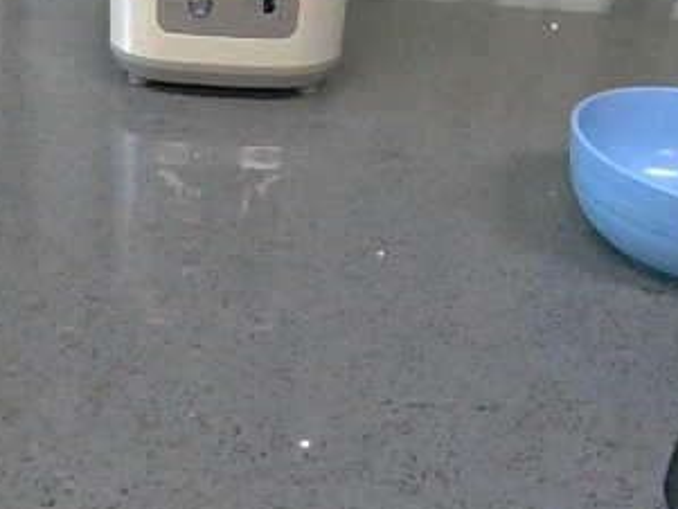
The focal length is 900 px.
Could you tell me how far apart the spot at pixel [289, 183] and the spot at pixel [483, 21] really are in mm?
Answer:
Approx. 366 mm.
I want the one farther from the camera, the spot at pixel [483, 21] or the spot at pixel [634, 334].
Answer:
The spot at pixel [483, 21].
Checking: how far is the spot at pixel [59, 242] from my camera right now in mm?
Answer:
Approx. 408 mm.
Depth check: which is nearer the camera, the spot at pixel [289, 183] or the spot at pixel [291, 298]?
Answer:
The spot at pixel [291, 298].
